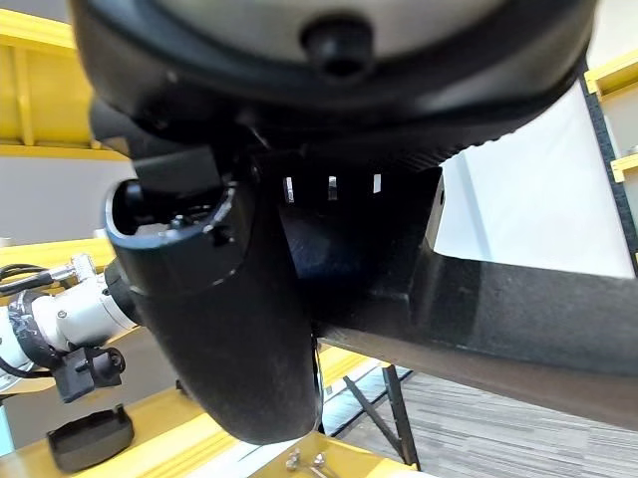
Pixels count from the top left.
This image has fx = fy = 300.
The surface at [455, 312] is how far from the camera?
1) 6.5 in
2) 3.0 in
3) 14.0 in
2) 3.0 in
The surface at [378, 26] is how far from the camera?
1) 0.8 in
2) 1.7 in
2) 1.7 in
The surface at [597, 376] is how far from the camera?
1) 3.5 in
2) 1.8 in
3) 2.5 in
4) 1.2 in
3) 2.5 in
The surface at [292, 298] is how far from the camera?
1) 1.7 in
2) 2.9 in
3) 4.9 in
2) 2.9 in
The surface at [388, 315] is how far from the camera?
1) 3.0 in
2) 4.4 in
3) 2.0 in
1) 3.0 in
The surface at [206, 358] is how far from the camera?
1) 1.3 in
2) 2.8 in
2) 2.8 in
